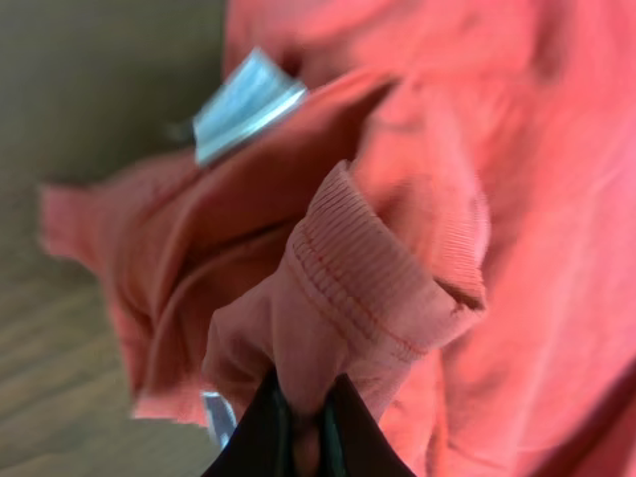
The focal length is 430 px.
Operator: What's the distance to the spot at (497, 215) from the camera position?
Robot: Approximately 16.9 cm
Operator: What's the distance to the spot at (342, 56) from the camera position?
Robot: Approximately 17.0 cm
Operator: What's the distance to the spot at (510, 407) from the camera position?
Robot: Approximately 16.1 cm
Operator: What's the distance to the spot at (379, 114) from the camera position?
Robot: Approximately 15.2 cm
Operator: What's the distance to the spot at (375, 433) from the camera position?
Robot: Approximately 6.4 cm
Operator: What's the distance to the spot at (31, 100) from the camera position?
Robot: Approximately 17.5 cm
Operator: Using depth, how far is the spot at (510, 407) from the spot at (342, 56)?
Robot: Approximately 14.9 cm
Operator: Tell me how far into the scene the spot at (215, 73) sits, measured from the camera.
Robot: Approximately 18.0 cm
